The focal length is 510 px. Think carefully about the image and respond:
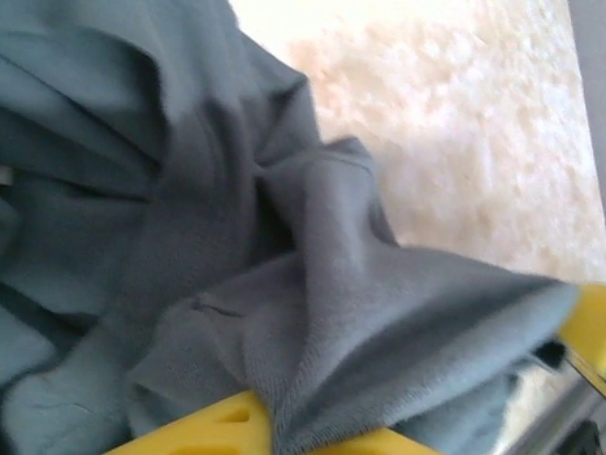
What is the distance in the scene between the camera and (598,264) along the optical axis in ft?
1.86

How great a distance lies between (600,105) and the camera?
0.63 metres

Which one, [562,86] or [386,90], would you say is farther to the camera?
[562,86]

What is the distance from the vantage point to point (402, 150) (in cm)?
34.0

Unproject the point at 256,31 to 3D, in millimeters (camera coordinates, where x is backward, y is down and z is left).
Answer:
(-263, -101, 24)

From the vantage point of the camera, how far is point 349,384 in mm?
84

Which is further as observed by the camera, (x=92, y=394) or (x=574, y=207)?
(x=574, y=207)

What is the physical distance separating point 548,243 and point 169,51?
1.395 feet

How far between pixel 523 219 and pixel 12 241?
408 millimetres

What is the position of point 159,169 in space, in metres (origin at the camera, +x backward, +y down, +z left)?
(-0.168, -0.019, 0.048)

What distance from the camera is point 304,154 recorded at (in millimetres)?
203

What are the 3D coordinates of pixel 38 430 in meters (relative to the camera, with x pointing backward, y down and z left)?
(-0.152, 0.063, 0.082)

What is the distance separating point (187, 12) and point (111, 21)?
0.04m

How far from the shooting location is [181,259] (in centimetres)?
17.6

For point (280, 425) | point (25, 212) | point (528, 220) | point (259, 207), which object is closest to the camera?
point (280, 425)

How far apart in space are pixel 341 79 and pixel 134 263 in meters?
0.18

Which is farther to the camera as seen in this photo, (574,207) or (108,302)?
(574,207)

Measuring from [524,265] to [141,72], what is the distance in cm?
38.6

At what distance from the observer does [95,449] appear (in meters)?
0.17

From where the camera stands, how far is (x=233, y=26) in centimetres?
19.6

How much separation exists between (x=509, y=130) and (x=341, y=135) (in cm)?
21.7

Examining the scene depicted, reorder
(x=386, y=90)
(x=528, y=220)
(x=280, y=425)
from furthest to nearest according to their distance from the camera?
(x=528, y=220) → (x=386, y=90) → (x=280, y=425)

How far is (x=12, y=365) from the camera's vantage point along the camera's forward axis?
0.14m
